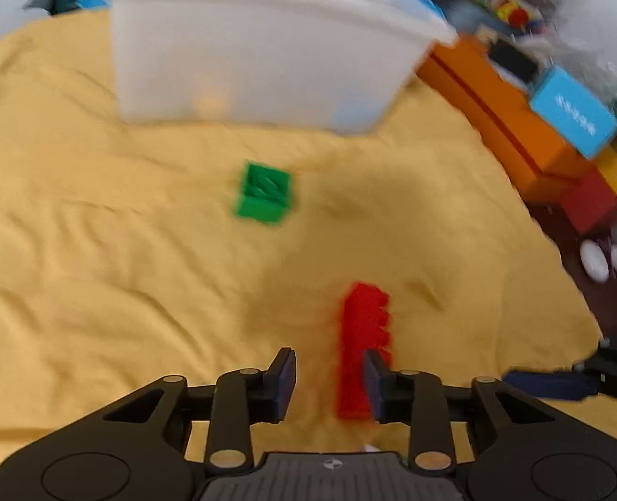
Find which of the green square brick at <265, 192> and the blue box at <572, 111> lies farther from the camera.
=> the blue box
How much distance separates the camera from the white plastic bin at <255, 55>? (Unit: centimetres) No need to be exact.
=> 23 cm
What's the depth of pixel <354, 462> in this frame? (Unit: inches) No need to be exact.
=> 2 in
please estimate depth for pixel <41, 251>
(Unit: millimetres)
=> 167 mm
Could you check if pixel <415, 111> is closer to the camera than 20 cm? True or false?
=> false
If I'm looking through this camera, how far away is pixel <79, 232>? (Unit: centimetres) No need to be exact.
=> 18 cm
